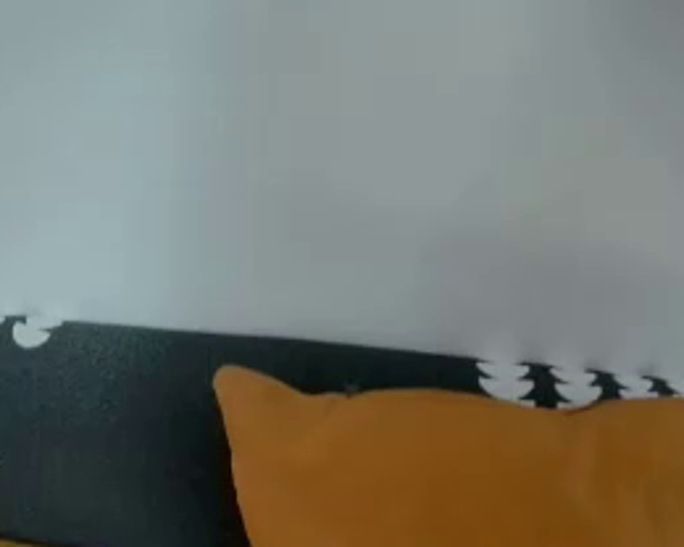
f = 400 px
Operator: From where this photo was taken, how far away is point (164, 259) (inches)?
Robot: 11.8 in
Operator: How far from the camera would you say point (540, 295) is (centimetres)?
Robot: 27.0 cm
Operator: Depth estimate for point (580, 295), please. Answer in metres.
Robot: 0.264 m
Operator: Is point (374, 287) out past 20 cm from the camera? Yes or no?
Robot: yes
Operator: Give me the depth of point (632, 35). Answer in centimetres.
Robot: 19.1 cm
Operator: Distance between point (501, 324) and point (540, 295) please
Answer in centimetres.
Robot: 3.8 cm
